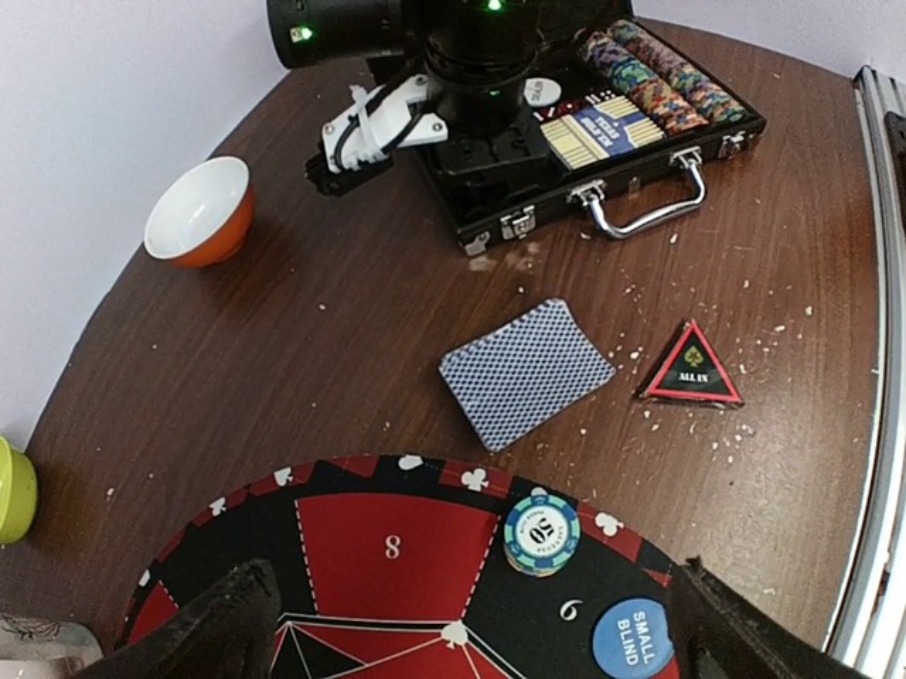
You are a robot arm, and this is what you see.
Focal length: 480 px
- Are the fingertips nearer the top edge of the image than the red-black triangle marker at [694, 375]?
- Nope.
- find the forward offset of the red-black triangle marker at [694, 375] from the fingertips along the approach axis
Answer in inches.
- 7.2 inches.
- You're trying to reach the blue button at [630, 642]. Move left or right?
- Right.
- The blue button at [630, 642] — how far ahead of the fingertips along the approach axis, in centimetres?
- 7.1 centimetres.
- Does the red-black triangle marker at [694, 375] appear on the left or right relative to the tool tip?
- Right.
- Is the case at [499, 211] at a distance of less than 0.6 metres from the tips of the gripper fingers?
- Yep.
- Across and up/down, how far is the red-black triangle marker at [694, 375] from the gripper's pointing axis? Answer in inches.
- 5.4 inches right / 1.6 inches down.
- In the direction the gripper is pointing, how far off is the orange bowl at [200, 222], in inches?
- 13.8 inches.
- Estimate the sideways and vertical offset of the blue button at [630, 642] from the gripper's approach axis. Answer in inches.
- 3.5 inches right / 5.9 inches down.
